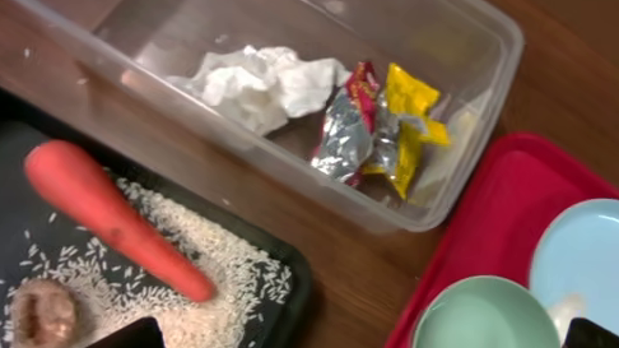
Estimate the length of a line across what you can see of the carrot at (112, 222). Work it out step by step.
Actual size ≈ 13.6 cm
Edge pixels: (37, 147), (186, 296)
Size in pixels = √((186 - 37)² + (296 - 147)²) = 211 px
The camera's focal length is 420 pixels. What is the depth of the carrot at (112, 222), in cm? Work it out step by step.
Distance = focal length × actual size / size in pixels = 420 × 13.6 / 211 = 27.1 cm
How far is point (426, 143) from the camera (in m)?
0.379
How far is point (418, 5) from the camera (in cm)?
32.7
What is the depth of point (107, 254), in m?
0.292
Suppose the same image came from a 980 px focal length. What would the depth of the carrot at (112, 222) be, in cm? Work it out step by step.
Distance = focal length × actual size / size in pixels = 980 × 13.6 / 211 = 63.2 cm
